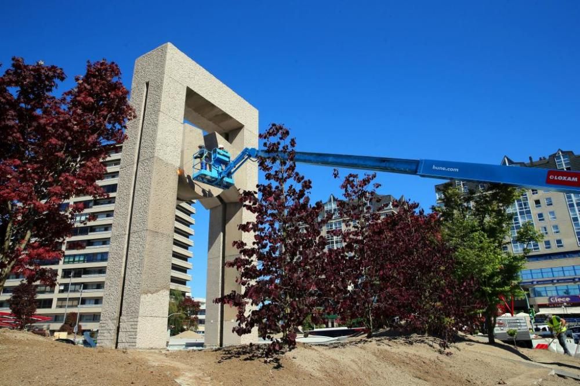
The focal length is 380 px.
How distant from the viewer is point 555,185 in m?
15.0

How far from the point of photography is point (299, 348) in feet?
31.3

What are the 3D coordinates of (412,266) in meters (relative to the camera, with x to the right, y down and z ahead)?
(5.00, 2.99, 15.69)

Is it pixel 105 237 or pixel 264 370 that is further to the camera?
pixel 105 237

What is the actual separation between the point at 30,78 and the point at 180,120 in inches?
209

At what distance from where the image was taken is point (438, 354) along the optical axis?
1270cm

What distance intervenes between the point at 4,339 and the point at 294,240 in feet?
20.3

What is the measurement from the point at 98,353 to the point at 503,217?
21.2 m

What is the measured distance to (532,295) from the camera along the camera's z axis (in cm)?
6869

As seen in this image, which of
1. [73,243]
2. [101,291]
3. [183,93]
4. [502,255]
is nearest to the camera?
[73,243]

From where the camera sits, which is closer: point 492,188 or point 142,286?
point 142,286

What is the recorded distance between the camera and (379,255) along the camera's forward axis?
14703 mm

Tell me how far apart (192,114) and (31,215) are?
9336mm

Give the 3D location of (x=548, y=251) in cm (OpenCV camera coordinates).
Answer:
(4791, 1081, 7138)

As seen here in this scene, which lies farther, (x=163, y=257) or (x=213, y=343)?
(x=213, y=343)

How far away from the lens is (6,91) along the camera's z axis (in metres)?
8.75

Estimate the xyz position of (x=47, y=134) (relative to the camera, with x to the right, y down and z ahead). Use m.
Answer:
(-5.34, -1.30, 8.49)

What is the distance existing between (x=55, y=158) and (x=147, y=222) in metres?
3.80

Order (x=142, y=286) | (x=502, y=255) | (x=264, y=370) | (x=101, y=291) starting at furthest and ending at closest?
(x=101, y=291) → (x=502, y=255) → (x=142, y=286) → (x=264, y=370)

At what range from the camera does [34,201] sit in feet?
25.2

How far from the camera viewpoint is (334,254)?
1039 cm

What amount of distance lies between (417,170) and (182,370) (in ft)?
42.2

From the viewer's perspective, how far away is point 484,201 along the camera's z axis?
22.1 m
